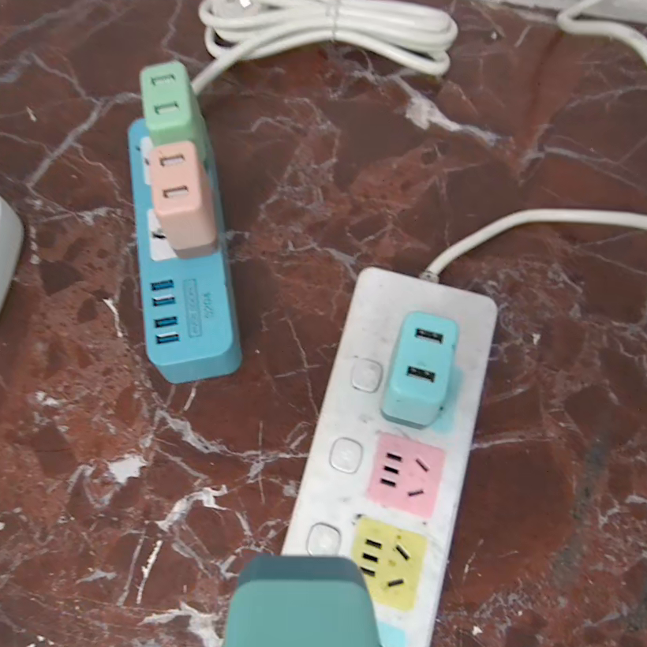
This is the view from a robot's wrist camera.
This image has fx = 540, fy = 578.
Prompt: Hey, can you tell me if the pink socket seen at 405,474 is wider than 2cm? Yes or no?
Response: yes

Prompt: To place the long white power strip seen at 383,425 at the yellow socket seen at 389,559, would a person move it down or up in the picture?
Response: down

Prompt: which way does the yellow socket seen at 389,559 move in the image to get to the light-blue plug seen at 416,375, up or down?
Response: up

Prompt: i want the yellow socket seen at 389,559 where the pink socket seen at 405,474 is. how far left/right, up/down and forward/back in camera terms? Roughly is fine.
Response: 1cm right / 4cm up / 1cm forward

